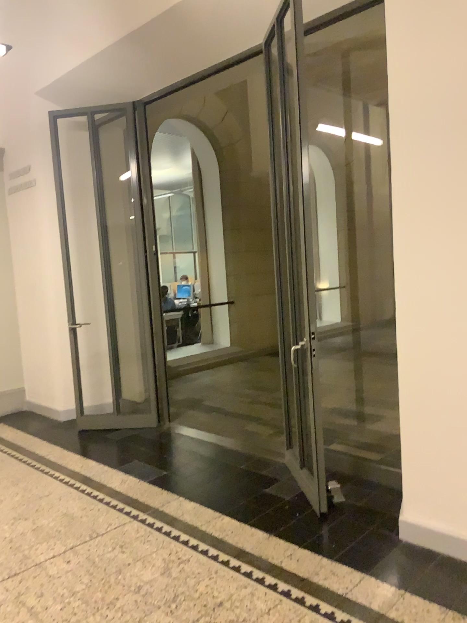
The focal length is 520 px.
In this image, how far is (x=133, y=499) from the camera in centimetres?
345

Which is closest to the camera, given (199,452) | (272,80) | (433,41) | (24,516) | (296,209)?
(433,41)

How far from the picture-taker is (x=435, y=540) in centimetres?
266

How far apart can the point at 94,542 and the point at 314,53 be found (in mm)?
3714

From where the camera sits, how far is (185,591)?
2441mm

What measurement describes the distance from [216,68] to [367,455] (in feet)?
10.7

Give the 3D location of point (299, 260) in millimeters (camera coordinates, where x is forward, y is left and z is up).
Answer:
(3002, -387, 257)

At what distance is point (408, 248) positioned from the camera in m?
2.62

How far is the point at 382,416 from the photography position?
4793 mm

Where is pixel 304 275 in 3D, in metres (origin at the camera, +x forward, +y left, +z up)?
(3.02, -0.42, 0.17)

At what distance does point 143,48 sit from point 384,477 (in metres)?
3.80

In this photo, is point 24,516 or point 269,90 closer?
point 24,516

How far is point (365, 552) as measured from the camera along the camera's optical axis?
2.67 meters

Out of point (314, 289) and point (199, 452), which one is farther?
point (199, 452)

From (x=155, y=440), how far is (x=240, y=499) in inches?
55.9

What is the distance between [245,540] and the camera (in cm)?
286

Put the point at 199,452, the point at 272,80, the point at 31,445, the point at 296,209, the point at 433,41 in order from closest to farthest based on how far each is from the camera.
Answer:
the point at 433,41
the point at 296,209
the point at 272,80
the point at 199,452
the point at 31,445

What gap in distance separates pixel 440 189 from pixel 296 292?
0.96 metres

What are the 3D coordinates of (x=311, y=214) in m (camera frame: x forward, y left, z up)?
(2.98, -0.45, 0.52)

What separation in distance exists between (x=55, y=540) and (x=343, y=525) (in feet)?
5.40

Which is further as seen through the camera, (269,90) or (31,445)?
(31,445)

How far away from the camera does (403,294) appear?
267 cm

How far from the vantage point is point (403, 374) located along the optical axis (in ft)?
8.90
